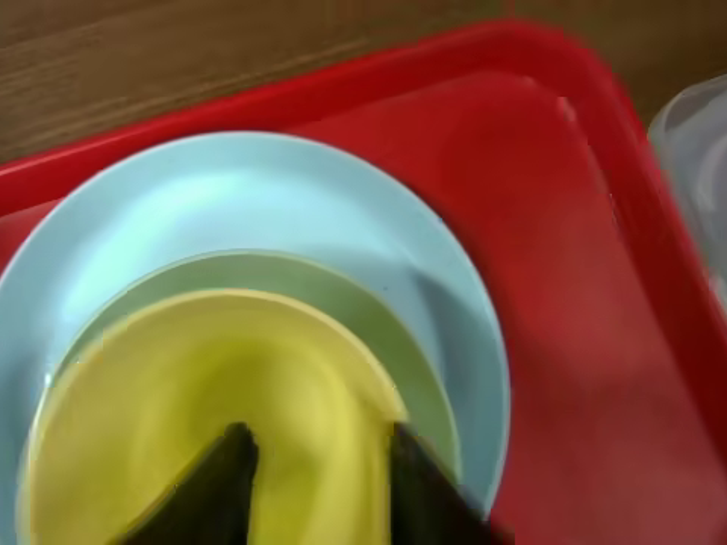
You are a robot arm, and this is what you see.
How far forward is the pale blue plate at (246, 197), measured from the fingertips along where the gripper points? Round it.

The pale blue plate at (246, 197) is 0.11 m ahead.

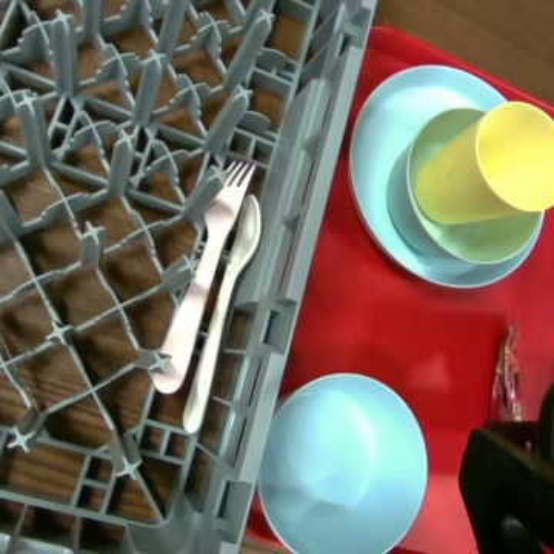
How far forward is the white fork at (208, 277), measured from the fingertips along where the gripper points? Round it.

The white fork at (208, 277) is 0.21 m ahead.

